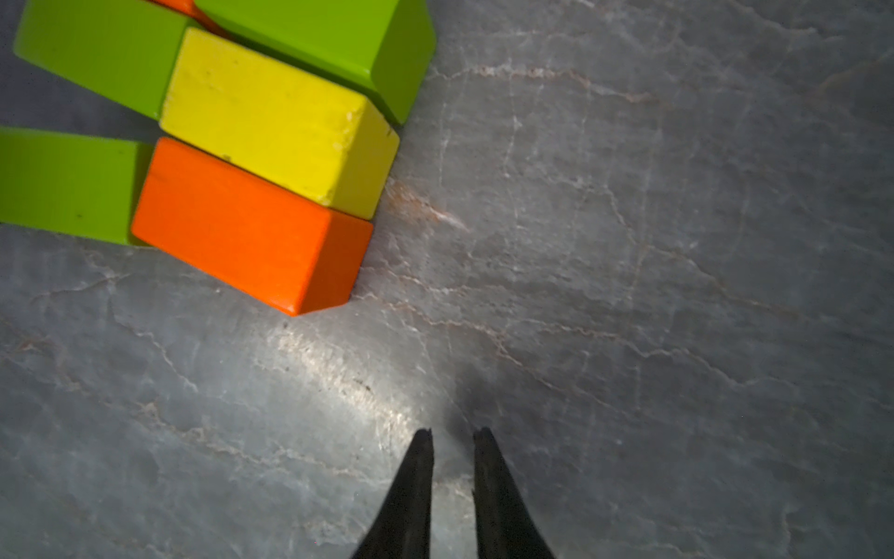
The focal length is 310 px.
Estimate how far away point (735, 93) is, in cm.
9.7
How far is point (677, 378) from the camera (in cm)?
9.9
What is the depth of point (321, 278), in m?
0.091
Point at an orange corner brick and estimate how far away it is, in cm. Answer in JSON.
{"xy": [277, 245], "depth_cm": 8.7}
